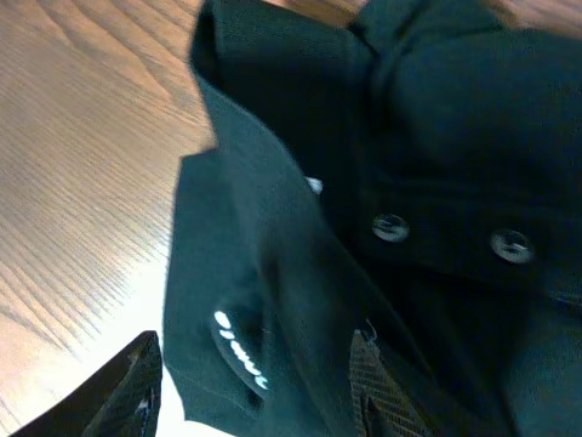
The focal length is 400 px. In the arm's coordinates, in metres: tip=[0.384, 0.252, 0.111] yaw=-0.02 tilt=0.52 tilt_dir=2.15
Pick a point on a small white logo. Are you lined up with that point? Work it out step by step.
Small white logo: pixel (241, 357)
Where the gripper would land: (324, 282)
Error right in the picture ~ -0.035 m
Error up in the picture ~ -0.034 m
Picture right, in the arm's axes = (cos(yaw), sin(yaw)) = (cos(-0.02), sin(-0.02)) = (1.000, -0.020)
Picture up, in the arm's axes = (-sin(yaw), cos(yaw)) = (0.020, 1.000)
Move = error right * picture right + error up * picture up = -0.035 * (1.000, -0.020) + (-0.034) * (0.020, 1.000) = (-0.036, -0.033) m
Target = tip + move = (0.384, 0.252) + (-0.036, -0.033) = (0.348, 0.219) m
Distance to move = sqrt((-0.036)**2 + (-0.033)**2) = 0.049 m
Lined up (within 0.02 m)? 0.049 >= 0.02, so no
